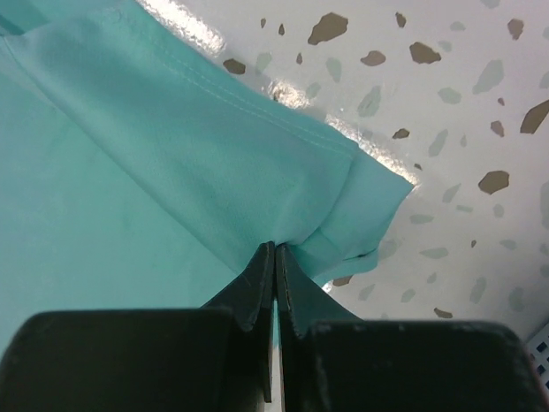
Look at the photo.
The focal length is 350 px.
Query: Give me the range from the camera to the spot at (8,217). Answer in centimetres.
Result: ~24.7 cm.
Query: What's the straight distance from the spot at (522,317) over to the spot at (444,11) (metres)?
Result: ~0.208 m.
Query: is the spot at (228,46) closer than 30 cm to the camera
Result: Yes.
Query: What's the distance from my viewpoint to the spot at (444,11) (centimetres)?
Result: ~19.9 cm.
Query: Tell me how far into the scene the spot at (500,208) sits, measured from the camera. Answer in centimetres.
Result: ~22.1 cm.
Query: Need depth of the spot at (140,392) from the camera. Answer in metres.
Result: ~0.030 m.
